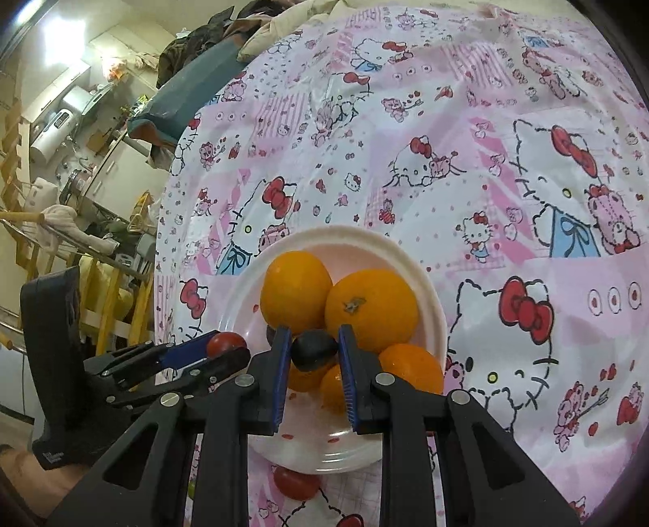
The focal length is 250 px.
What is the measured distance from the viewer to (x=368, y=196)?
217 mm

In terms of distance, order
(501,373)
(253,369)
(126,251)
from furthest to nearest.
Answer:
(126,251)
(501,373)
(253,369)

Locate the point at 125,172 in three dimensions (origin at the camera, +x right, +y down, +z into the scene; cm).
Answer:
(-179.8, -92.5, 174.5)

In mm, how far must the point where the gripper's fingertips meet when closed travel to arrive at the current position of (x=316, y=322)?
45

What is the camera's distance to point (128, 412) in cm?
9.5

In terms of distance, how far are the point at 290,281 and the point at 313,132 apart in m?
0.237

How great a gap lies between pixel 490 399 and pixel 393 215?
0.526 ft

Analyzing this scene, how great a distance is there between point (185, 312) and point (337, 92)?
1.133ft

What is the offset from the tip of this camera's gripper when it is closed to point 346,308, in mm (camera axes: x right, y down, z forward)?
(17, -14, 15)

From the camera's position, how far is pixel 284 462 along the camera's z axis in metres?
0.145

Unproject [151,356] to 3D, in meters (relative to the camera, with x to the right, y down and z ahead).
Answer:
(-0.129, 0.068, 0.158)

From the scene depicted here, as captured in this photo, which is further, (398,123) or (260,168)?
(260,168)

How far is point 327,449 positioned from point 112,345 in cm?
171.7

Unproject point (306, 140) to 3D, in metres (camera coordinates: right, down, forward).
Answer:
(-0.010, -0.174, 0.303)

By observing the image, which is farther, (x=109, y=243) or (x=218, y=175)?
(x=109, y=243)

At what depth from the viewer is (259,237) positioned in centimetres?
27.2

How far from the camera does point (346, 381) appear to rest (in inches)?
3.32

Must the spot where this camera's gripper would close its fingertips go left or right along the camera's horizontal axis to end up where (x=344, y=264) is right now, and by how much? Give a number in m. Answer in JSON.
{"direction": "right", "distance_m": 0.024}

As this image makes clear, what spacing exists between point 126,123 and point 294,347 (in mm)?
3056

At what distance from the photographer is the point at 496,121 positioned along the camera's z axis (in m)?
0.163

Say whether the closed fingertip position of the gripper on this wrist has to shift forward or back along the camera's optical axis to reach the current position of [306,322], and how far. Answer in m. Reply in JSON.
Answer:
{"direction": "forward", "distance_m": 0.043}

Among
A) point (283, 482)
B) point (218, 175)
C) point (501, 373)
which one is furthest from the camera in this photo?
point (218, 175)

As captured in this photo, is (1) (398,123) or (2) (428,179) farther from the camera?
(1) (398,123)

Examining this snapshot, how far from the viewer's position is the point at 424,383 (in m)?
0.108

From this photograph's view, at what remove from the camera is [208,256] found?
0.294m

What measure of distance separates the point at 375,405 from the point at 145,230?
216.7cm

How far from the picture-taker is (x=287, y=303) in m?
0.170
